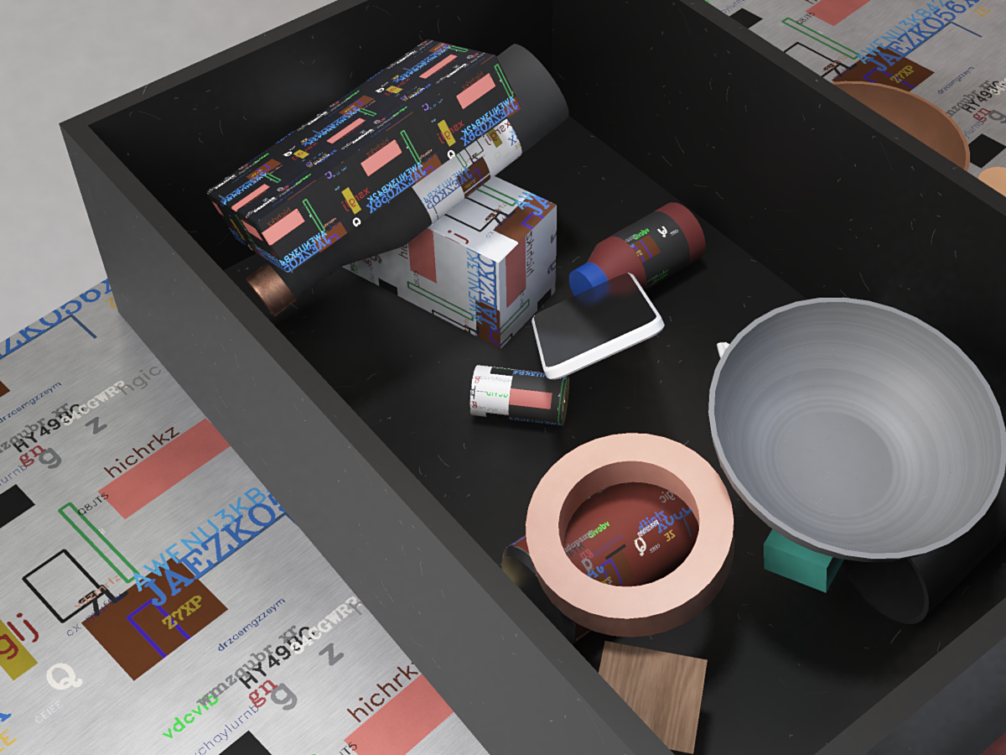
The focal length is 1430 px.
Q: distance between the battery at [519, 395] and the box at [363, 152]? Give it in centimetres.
19.3
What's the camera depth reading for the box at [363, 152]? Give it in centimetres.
82.1
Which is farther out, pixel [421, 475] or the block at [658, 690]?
pixel [421, 475]
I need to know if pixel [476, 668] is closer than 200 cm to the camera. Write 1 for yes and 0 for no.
1
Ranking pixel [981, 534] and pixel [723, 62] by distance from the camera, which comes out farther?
pixel [723, 62]
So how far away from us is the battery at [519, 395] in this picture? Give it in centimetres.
91.8
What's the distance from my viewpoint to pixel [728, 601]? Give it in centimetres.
84.8
